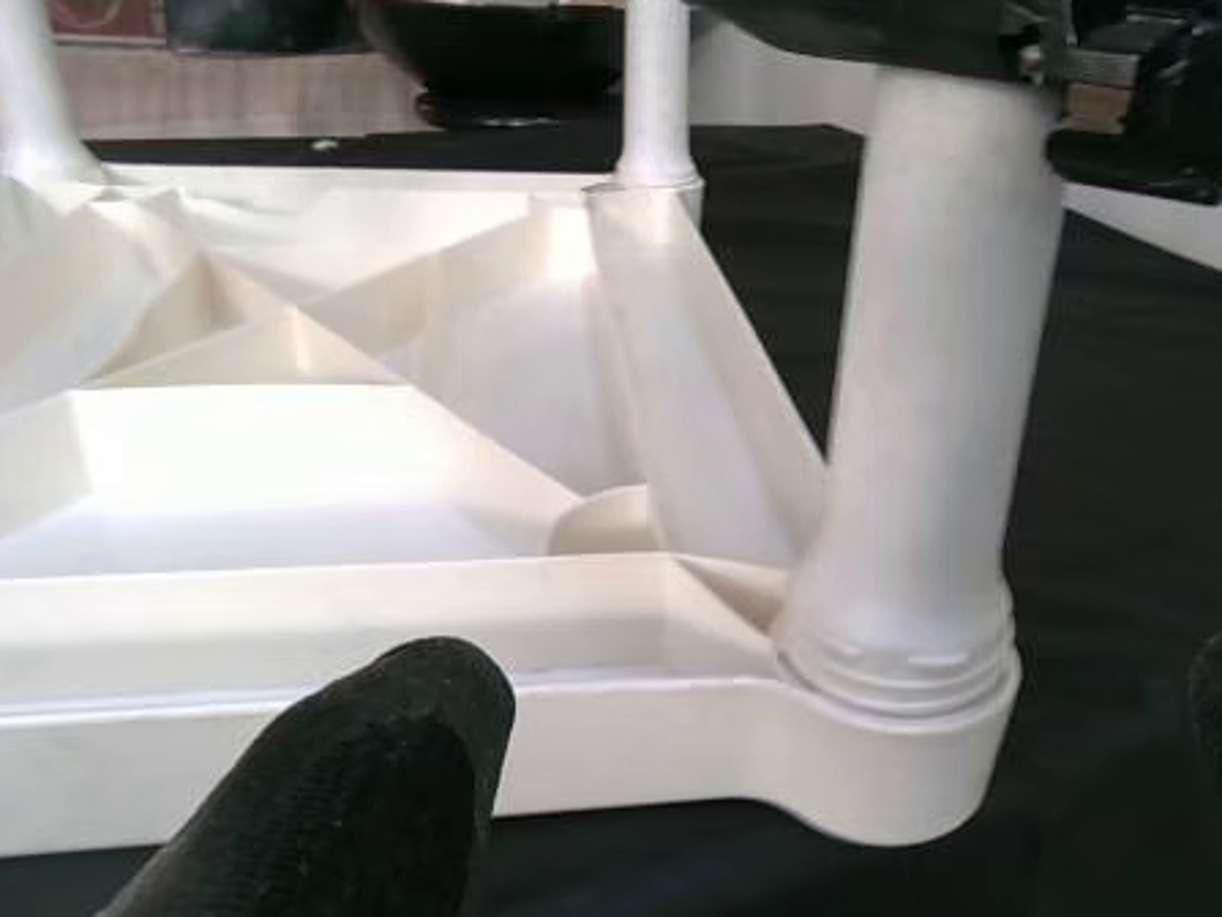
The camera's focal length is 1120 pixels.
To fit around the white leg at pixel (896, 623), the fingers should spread 40 mm.
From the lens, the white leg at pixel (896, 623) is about 259 mm away.
